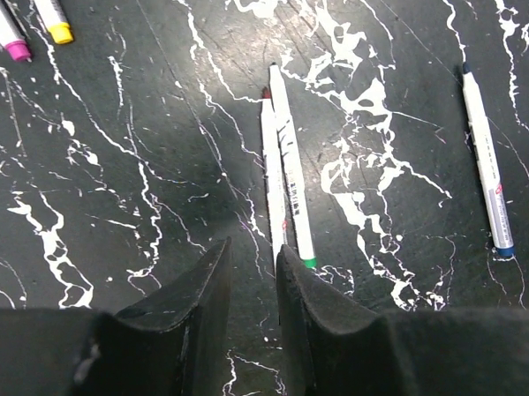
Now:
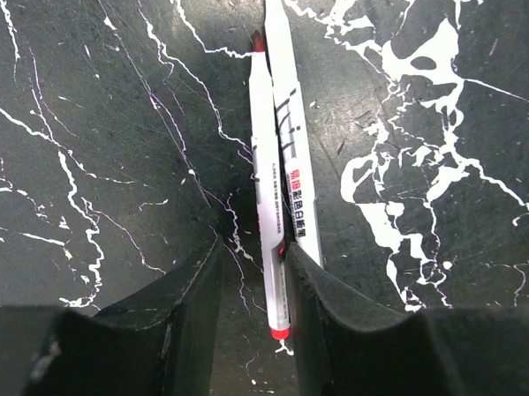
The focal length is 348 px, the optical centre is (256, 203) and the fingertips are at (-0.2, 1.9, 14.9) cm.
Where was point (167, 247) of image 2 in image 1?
[206, 228]
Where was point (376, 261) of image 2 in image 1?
[349, 236]
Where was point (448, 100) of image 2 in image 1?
[383, 125]
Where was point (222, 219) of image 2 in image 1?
[243, 207]
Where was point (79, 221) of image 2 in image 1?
[147, 210]
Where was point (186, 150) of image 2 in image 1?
[221, 160]
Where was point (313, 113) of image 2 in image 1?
[301, 134]
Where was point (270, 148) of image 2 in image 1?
[275, 156]
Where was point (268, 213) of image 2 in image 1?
[274, 199]
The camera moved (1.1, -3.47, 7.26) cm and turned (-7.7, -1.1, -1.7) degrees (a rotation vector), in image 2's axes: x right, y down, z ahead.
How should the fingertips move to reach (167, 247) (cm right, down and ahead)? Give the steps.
In image 1: (206, 228)
Lens distortion: small
With the camera's turn undone = (206, 228) rotated by (7.7, 1.1, 1.7) degrees = (213, 180)
Disparity in y = 180 - 247 = -67 px
Pixels from centre = 180 - 203 = -23 px
Depth = (focal length · move down - pixels from centre · move ahead) / disparity = (348 · (-3.47) - (-23) · 7.26) / (-67) = (-1207.56 - (-166.98)) / (-67) = -1040.58 / (-67) = 15.5 cm
Right of the camera = (x - centre x) · depth / focal length = (167 - 256) · 15.5 / 348 = -4.0 cm
Down from the camera = (y - centre y) · depth / focal length = (247 - 203) · 15.5 / 348 = 2.0 cm
From the fingertips = (right, down, depth) - fingertips = (-4.0, 2.0, 15.5) - (-0.2, 1.9, 14.9) = (-3.8, 0.1, 0.6) cm
Between the fingers? maybe
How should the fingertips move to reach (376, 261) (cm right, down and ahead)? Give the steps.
In image 1: (349, 236)
Lens distortion: small
With the camera's turn undone = (349, 236) rotated by (7.7, 1.1, 1.7) degrees = (355, 192)
Disparity in y = 192 - 261 = -69 px
Pixels from centre = 192 - 203 = -11 px
Depth = (focal length · move down - pixels from centre · move ahead) / disparity = (348 · (-3.47) - (-11) · 7.26) / (-69) = (-1207.56 - (-79.86)) / (-69) = -1127.7 / (-69) = 16.3 cm
Right of the camera = (x - centre x) · depth / focal length = (376 - 256) · 16.3 / 348 = 5.6 cm
Down from the camera = (y - centre y) · depth / focal length = (261 - 203) · 16.3 / 348 = 2.7 cm
From the fingertips = (right, down, depth) - fingertips = (5.6, 2.7, 16.3) - (-0.2, 1.9, 14.9) = (5.8, 0.8, 1.4) cm
Between the fingers? no
